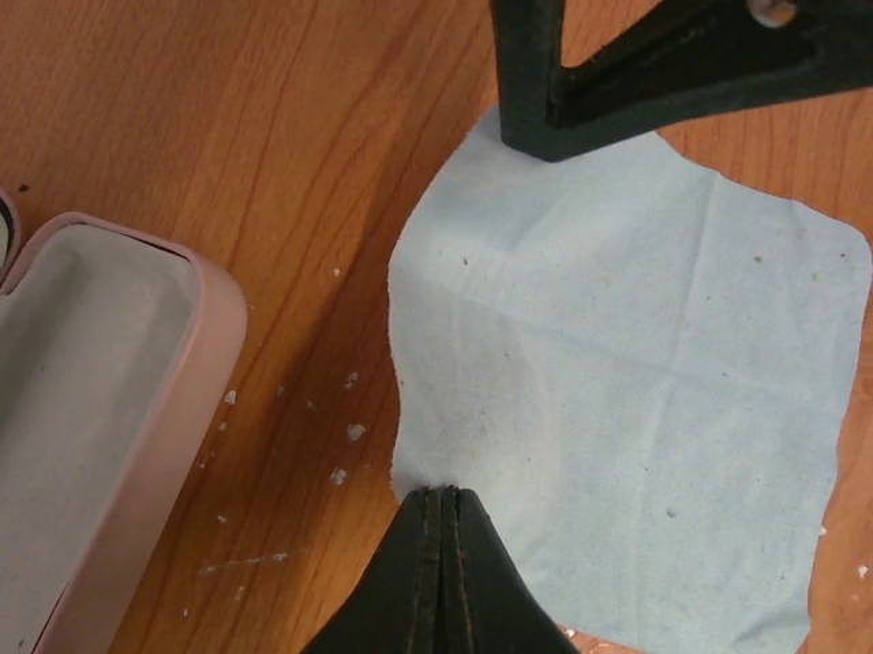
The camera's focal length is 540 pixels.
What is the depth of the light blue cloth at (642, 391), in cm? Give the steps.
Real size ≈ 13.1 cm
Edges: (391, 347), (839, 427)
Size in pixels = sqrt((839 - 391)^2 + (427 - 347)^2) = 455 px
Depth = focal length * real size / size in pixels = 540 * 13.1 / 455 = 15.5 cm
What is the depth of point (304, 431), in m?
0.14
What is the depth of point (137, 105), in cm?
14.7
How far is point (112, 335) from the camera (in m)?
0.12
